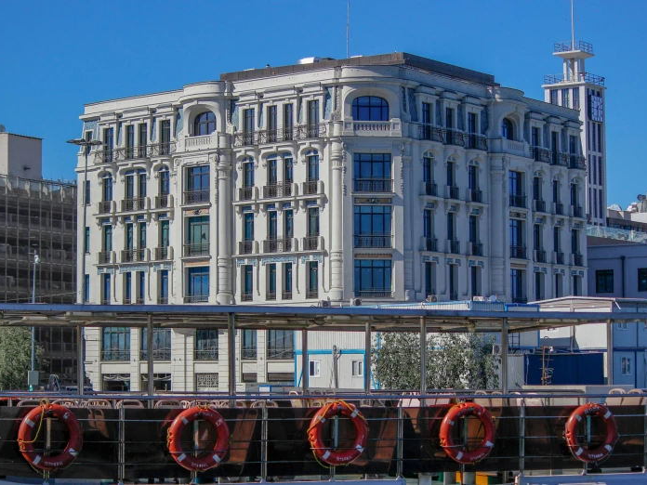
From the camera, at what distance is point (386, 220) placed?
79.6m

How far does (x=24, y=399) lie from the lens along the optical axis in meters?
23.5

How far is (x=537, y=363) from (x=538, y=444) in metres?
45.4

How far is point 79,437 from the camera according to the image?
1986cm

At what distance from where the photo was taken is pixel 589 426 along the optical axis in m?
22.1

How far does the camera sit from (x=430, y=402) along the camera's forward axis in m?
29.2

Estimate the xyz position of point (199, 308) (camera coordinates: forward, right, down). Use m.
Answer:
(21.50, -2.19, 1.17)

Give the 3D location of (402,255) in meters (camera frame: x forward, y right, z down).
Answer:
(79.12, 5.10, 0.88)

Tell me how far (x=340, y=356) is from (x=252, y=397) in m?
49.2

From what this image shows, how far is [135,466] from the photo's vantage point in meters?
20.2

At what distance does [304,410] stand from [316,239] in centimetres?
5920

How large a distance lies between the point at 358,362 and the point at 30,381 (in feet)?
60.9

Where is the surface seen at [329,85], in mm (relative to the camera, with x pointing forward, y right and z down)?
(79625, 395, -10239)

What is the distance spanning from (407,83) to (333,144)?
20.7ft

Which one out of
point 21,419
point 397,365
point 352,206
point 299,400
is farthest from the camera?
point 352,206

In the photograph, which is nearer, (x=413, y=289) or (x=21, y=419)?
(x=21, y=419)

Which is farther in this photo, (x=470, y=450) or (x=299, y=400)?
(x=299, y=400)

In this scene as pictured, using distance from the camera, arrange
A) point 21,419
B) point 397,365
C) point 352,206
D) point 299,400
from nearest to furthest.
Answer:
point 21,419 < point 299,400 < point 397,365 < point 352,206

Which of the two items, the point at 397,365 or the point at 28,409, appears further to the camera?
the point at 397,365

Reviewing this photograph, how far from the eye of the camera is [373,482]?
69.2ft

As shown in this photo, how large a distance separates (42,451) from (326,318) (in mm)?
7482

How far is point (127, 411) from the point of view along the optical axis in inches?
791

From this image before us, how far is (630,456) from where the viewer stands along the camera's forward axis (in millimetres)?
22732
